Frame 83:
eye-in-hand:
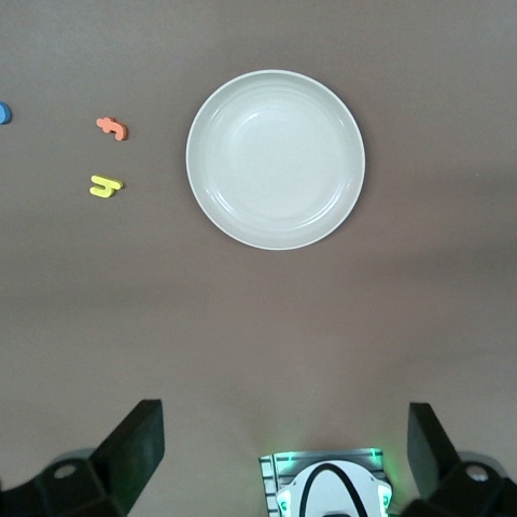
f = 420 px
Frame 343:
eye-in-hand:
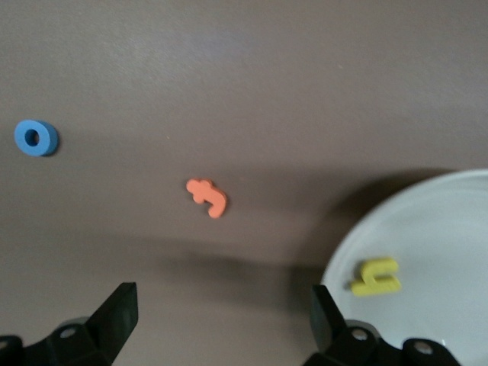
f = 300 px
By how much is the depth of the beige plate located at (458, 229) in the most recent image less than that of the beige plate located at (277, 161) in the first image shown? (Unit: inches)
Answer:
11.0 inches
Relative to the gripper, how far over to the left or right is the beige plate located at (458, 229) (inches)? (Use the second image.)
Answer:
6.3 inches to the right
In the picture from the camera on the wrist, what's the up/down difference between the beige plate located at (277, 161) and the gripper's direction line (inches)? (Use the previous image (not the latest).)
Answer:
5.4 inches up
